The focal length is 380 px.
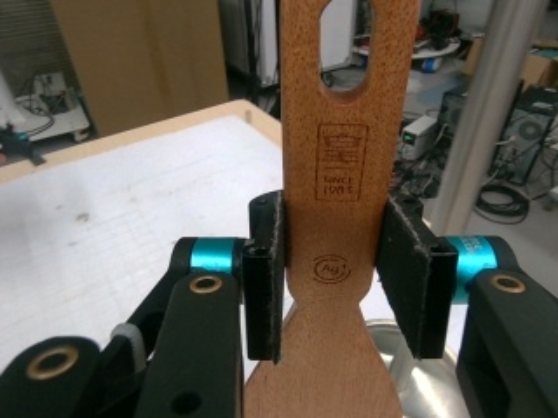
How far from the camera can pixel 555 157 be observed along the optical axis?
1810 millimetres

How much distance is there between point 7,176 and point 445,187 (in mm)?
745

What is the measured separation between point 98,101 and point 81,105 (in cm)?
41.0

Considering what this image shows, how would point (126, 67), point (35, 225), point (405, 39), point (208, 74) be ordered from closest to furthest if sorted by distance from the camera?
point (405, 39)
point (35, 225)
point (126, 67)
point (208, 74)

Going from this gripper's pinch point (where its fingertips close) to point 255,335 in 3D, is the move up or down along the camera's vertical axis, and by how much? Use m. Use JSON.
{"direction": "down", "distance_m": 0.019}

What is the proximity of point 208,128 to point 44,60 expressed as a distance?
224.1 cm

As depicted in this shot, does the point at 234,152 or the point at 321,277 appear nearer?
the point at 321,277

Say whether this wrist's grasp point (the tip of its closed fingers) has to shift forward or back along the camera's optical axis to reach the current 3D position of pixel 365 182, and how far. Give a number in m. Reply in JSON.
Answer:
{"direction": "back", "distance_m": 0.025}

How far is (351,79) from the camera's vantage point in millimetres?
2757

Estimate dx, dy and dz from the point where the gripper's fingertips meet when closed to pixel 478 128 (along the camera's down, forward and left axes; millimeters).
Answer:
(-43, 54, -77)

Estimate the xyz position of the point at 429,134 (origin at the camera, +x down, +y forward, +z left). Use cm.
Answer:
(-35.6, 179.0, -72.5)

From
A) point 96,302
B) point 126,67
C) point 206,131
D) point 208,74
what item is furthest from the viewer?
point 208,74

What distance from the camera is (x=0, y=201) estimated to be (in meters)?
0.603

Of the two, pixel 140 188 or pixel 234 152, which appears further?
pixel 234 152

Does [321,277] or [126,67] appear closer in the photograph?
[321,277]

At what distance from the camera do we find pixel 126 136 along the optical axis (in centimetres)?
77.4

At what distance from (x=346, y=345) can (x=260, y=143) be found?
0.623 metres

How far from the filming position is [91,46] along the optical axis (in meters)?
1.822

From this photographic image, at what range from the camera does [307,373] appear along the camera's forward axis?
11.1 cm

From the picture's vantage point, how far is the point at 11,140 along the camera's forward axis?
47.9 centimetres

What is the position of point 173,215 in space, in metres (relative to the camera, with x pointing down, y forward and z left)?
(0.009, 0.554, 0.152)

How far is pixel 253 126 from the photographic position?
31.13 inches

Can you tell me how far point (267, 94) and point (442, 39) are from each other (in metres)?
1.573

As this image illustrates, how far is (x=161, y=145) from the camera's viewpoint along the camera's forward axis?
2.360 ft

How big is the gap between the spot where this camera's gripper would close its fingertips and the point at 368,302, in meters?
0.333

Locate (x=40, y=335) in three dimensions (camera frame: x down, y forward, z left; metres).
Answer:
(0.133, 0.406, 0.250)

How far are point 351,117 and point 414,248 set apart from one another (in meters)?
0.030
